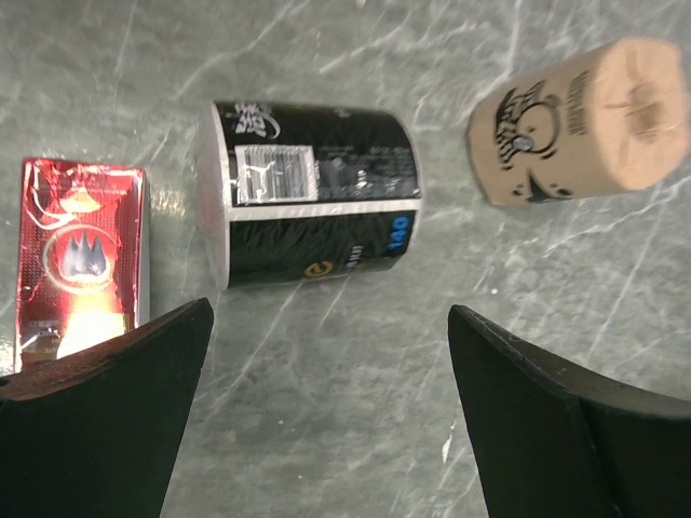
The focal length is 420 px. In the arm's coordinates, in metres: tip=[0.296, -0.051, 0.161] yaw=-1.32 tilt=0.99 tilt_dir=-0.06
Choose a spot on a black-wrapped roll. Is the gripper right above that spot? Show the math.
Black-wrapped roll: pixel (310, 193)
Where the gripper would land: (242, 293)
Offset right in the image ≈ 0.010 m
Offset up in the image ≈ 0.051 m
Image right, in the arm's axes = (cos(yaw), sin(yaw)) = (cos(-1.32), sin(-1.32)) = (0.248, -0.969)
Image up, in the arm's axes = (-sin(yaw), cos(yaw)) = (0.969, 0.248)
Move = offset right × image right + offset up × image up = 0.010 × (0.248, -0.969) + 0.051 × (0.969, 0.248) = (0.052, 0.003) m
New position = tip + move = (0.296, -0.051) + (0.052, 0.003) = (0.348, -0.048) m
Distance to move = √(0.052² + 0.003²) = 0.052 m
Lined up (within 0.02 m)? 0.052 ≥ 0.02, so no
